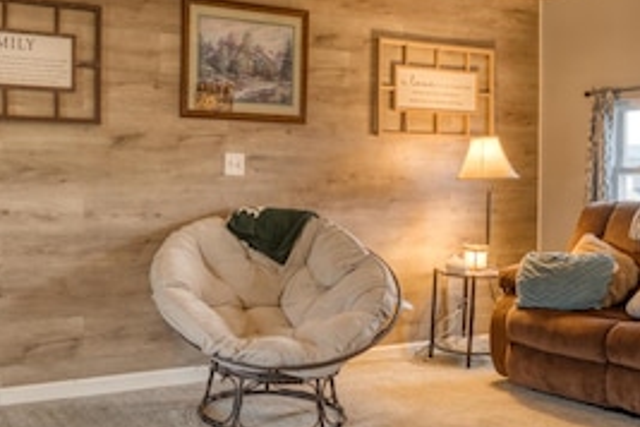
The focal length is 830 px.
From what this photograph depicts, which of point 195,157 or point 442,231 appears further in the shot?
point 442,231

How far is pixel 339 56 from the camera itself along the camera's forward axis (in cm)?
503

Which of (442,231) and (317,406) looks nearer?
(317,406)

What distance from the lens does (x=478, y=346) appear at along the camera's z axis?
541cm

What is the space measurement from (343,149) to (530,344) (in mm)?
1542

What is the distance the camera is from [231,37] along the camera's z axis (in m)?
4.56

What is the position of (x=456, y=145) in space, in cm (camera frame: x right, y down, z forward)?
(89, -46, 560)

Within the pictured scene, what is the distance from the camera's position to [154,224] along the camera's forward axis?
14.2 ft

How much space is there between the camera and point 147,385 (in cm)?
432

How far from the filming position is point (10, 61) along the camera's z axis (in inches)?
152

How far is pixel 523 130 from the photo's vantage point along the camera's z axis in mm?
5962

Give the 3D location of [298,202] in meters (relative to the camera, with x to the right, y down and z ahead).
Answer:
(-0.14, -0.07, 4.88)

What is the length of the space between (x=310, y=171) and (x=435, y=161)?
0.98 meters

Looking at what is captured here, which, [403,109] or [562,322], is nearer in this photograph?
[562,322]

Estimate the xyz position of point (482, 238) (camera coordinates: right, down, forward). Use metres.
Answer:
(1.08, 0.16, 5.73)

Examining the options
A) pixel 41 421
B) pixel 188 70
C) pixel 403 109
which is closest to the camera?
pixel 41 421

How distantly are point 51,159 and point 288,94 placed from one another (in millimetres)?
1466

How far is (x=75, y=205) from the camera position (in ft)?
13.4

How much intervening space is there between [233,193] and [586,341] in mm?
1948

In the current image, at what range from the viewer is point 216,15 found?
4.51 meters

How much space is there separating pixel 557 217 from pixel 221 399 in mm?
2930

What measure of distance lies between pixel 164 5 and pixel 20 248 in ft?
4.85

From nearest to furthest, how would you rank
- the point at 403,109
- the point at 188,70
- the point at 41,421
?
the point at 41,421
the point at 188,70
the point at 403,109
